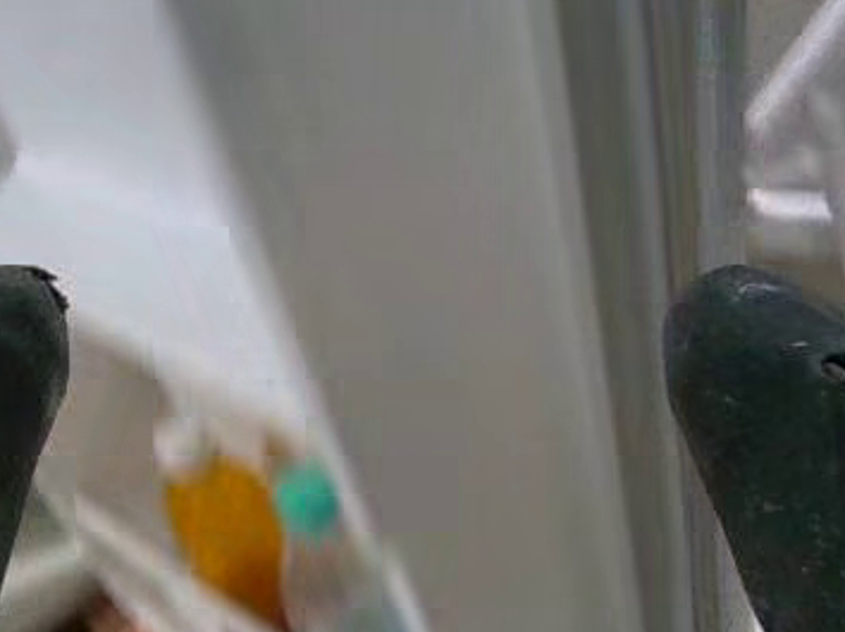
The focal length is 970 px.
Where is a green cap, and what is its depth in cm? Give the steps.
Position in the image: (301, 492)
Opposite edges: (296, 471), (317, 534)
Size in the image = √((317 − 296)² + (534 − 471)²) = 66 px
Actual size ≈ 3.1 cm
Distance = focal length × actual size ÷ size in the image = 970 × 3.1 ÷ 66 = 45.6 cm
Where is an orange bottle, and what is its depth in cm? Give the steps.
Position in the image: (223, 521)
Opposite edges: (193, 421), (253, 615)
Size in the image = √((253 − 193)² + (615 − 421)²) = 203 px
Actual size ≈ 11.0 cm
Distance = focal length × actual size ÷ size in the image = 970 × 11.0 ÷ 203 = 52.6 cm
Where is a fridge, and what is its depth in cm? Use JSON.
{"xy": [301, 25], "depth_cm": 21.4}
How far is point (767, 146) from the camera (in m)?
0.66
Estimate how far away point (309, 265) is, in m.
0.24
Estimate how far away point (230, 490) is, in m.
0.54
